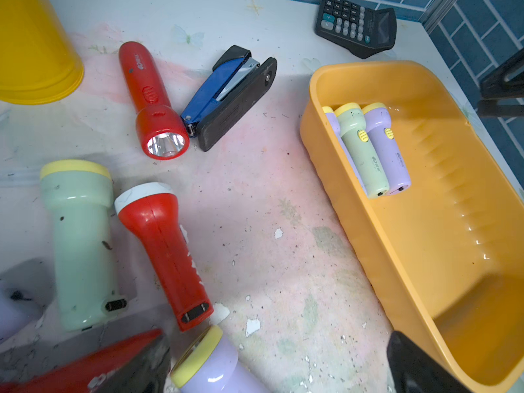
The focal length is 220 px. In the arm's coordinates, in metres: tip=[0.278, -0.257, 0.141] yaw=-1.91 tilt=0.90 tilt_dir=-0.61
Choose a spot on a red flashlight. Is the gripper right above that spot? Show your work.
Red flashlight: pixel (162, 134)
Spot straight below the gripper: (233, 319)
Error right in the image ≈ -0.085 m
Error up in the image ≈ 0.154 m
Image right, in the arm's axes = (cos(yaw), sin(yaw)) = (cos(-1.91), sin(-1.91)) = (-0.333, -0.943)
Image up, in the arm's axes = (-sin(yaw), cos(yaw)) = (0.943, -0.333)
Move = error right × image right + error up × image up = -0.085 × (-0.333, -0.943) + 0.154 × (0.943, -0.333) = (0.174, 0.029) m
Goal = tip + move = (0.278, -0.257) + (0.174, 0.029) = (0.452, -0.228) m
Length of the move = √(0.174² + 0.029²) = 0.176 m
Lined up (within 0.02 m)? 0.176 ≥ 0.02, so no
